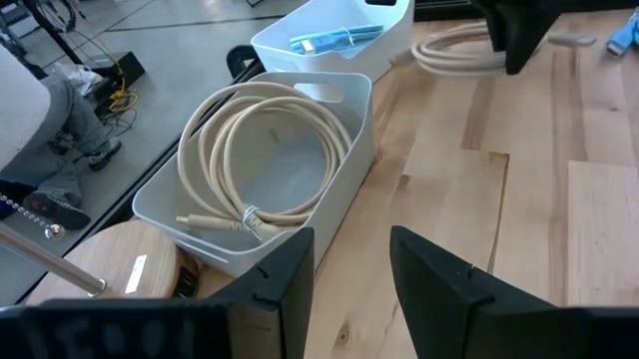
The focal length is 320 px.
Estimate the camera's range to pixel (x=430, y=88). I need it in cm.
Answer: ~38.5 centimeters.
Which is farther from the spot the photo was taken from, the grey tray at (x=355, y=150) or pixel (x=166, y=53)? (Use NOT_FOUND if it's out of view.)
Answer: Pixel (x=166, y=53).
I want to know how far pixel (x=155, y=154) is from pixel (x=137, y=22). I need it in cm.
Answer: ~292.0 centimeters.
